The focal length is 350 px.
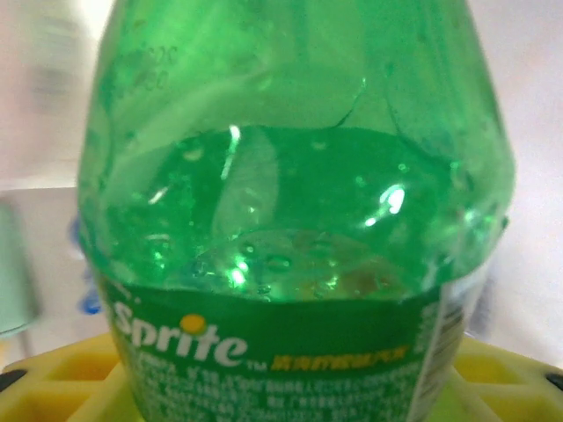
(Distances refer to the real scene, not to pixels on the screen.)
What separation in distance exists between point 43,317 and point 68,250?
0.550 ft

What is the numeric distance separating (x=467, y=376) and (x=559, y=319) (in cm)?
25.4

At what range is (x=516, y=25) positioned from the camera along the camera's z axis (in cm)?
26.4

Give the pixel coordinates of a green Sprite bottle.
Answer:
(290, 202)

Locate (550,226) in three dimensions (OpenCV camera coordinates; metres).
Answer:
(0.204, 0.012, 0.258)

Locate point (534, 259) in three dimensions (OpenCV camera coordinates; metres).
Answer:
(0.196, 0.038, 0.263)

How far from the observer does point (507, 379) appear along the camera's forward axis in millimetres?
65

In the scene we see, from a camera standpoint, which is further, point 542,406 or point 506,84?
point 506,84

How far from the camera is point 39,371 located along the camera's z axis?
0.209 ft

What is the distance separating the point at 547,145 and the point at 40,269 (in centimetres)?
78.8

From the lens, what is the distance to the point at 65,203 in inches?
23.75

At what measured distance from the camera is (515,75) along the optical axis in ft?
0.873

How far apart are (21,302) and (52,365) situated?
0.729 meters

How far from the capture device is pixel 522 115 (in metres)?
0.265

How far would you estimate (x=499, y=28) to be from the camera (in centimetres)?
27.0

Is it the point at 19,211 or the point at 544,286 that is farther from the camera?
the point at 19,211

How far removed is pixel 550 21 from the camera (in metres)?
0.254

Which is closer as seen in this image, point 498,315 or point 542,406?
point 542,406
